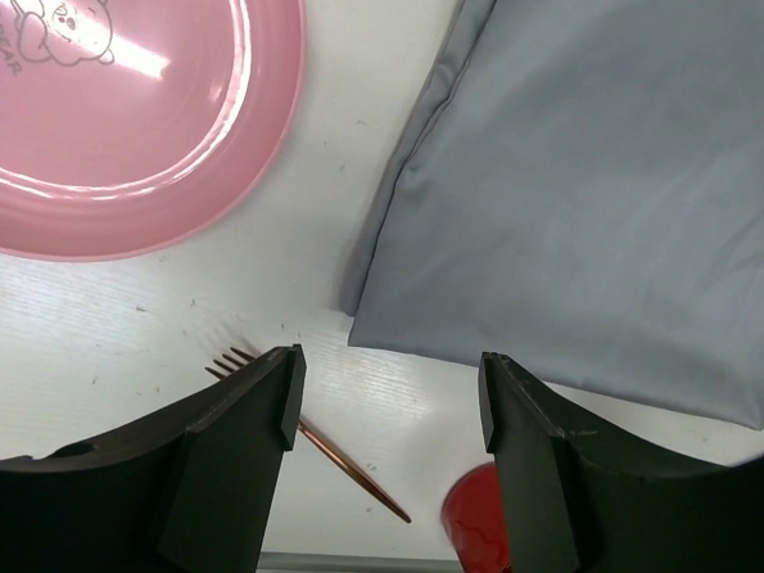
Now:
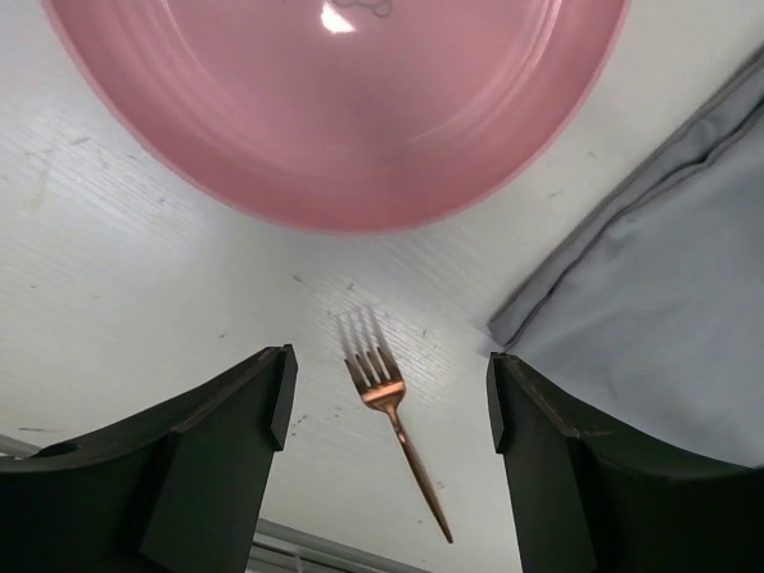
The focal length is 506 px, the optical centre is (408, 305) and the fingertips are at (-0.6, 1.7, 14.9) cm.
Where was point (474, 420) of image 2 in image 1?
[375, 398]
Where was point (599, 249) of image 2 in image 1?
[398, 203]
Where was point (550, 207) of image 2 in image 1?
[346, 181]
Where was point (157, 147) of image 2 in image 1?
out of view
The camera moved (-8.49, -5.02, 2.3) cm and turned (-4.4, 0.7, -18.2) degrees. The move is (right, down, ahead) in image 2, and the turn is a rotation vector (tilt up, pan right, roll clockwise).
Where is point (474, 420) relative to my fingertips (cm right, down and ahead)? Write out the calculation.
Match in image 1: (375, 398)
Lens distortion: small
With the camera's turn undone = (375, 398) rotated by (4.4, -0.7, 18.2) degrees = (348, 343)
Shift in x = 348 - 474 = -126 px
Pixels from centre = 348 - 408 = -60 px
Depth = (focal length × move right - pixels from centre × move ahead) / shift = (506 × (-8.49) - (-60) × 2.3) / (-126) = (-4295.94 - (-138)) / (-126) = -4157.94 / (-126) = 33.0 cm
Right of the camera = (x - centre x) × depth / focal length = (474 - 408) × 33.0 / 506 = 4.3 cm
Down from the camera = (y - centre y) × depth / focal length = (420 - 305) × 33.0 / 506 = 7.5 cm
Offset = (right, down, depth) - fingertips = (4.3, 7.5, 33.0) - (-0.6, 1.7, 14.9) = (4.9, 5.8, 18.1) cm
Between the fingers? no
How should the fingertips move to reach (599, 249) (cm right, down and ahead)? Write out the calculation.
Match in image 1: (398, 203)
Lens distortion: small
With the camera's turn undone = (398, 203) rotated by (4.4, -0.7, 18.2) degrees = (431, 164)
Shift in x = 431 - 599 = -168 px
Pixels from centre = 431 - 408 = 23 px
Depth = (focal length × move right - pixels from centre × move ahead) / shift = (506 × (-8.49) - 23 × 2.3) / (-168) = (-4295.94 - 52.9) / (-168) = -4348.84 / (-168) = 25.9 cm
Right of the camera = (x - centre x) × depth / focal length = (599 - 408) × 25.9 / 506 = 9.8 cm
Down from the camera = (y - centre y) × depth / focal length = (249 - 305) × 25.9 / 506 = -2.9 cm
Offset = (right, down, depth) - fingertips = (9.8, -2.9, 25.9) - (-0.6, 1.7, 14.9) = (10.4, -4.6, 11.0) cm
Between the fingers? no
